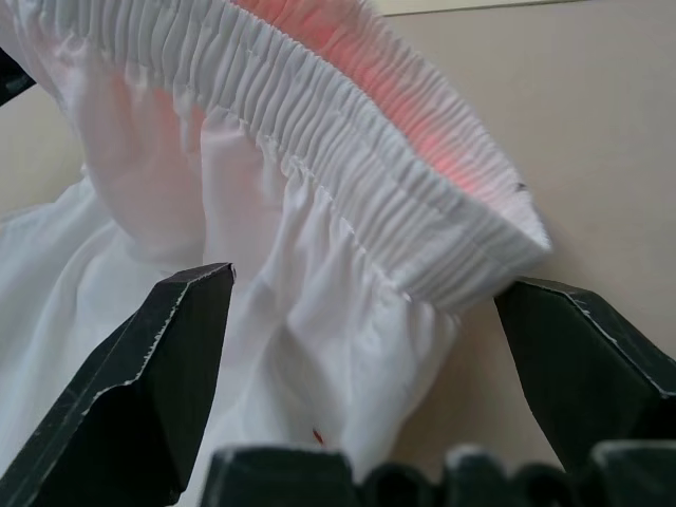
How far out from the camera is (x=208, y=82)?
0.100 m

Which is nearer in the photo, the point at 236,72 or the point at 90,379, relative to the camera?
the point at 90,379

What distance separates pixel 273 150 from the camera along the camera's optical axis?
0.104 metres

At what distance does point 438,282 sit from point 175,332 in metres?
0.047

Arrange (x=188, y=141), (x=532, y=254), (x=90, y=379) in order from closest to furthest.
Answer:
(x=90, y=379) < (x=532, y=254) < (x=188, y=141)

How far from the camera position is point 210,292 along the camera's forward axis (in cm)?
8.2

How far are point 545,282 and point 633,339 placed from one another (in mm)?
18

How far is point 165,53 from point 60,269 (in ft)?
0.486

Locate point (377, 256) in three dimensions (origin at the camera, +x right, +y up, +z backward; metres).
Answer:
(0.009, -0.001, -0.083)

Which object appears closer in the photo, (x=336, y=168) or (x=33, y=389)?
(x=336, y=168)

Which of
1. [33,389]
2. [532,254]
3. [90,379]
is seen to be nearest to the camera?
[90,379]

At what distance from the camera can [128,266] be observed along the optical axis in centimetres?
18.4

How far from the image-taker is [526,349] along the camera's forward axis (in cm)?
8.0

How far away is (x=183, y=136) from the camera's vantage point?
0.345ft

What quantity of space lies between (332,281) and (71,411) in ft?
0.187

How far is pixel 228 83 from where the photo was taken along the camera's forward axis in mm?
98

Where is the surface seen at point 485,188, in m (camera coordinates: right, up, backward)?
(0.043, 0.017, -0.116)

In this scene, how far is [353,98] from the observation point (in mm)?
84

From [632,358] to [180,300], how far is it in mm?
70

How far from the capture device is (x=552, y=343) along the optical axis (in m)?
0.075

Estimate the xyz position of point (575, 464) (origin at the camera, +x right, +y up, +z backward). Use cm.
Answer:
(4.2, -3.7, -7.0)

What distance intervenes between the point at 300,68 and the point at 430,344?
0.063 m

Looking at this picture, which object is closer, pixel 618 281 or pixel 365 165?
pixel 365 165
